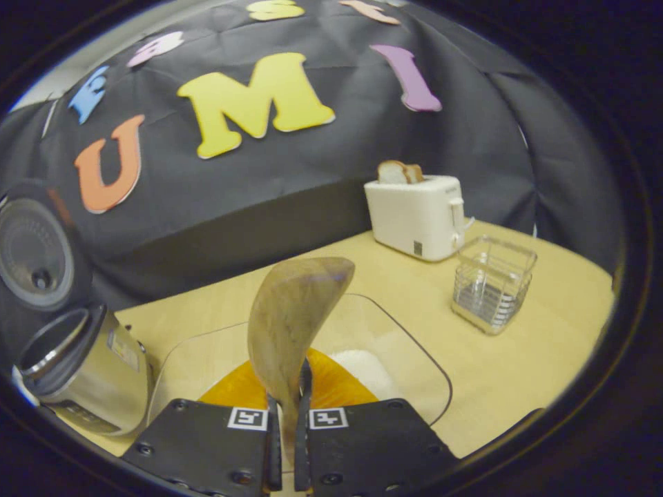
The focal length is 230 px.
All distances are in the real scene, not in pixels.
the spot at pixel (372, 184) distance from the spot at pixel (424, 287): 302 millimeters
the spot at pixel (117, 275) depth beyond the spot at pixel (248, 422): 452 millimeters
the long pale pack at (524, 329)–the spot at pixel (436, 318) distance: Not visible
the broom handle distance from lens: Not in the image
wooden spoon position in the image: (291, 324)
